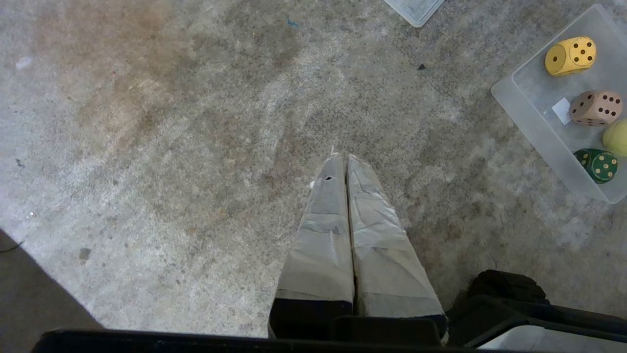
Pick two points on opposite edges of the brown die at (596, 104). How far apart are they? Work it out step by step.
Real size ≈ 6.0 cm
Endpoints: (596, 91), (596, 126)
Apparent size = 126 - 91 = 35 px
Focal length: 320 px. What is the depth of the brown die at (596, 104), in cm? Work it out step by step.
Depth = focal length × real size / apparent size = 320 × 6.0 / 35 = 54.9 cm
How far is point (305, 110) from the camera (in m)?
0.560
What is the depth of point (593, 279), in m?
0.586
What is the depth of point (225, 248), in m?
0.565
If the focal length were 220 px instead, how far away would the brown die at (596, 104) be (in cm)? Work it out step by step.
Depth = focal length × real size / apparent size = 220 × 6.0 / 35 = 37.7 cm
